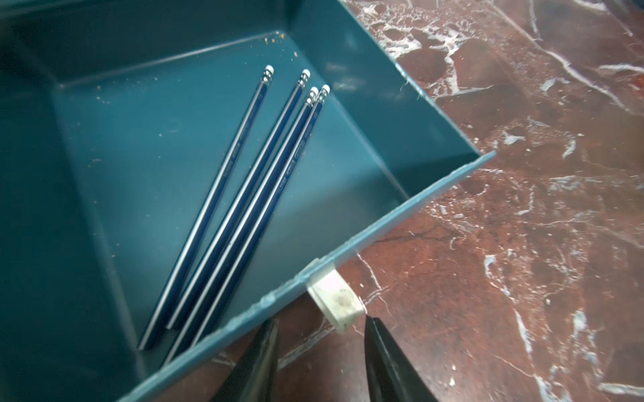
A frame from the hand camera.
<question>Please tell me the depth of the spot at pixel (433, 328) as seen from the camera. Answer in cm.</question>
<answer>13.3</answer>
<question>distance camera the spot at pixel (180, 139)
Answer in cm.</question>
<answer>15.1</answer>
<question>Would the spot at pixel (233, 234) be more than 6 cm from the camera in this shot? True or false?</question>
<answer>True</answer>
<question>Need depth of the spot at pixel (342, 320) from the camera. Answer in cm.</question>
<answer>9.0</answer>
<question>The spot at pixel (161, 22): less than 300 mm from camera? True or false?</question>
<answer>True</answer>
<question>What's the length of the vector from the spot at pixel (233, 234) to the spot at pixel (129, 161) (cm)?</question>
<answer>8.0</answer>
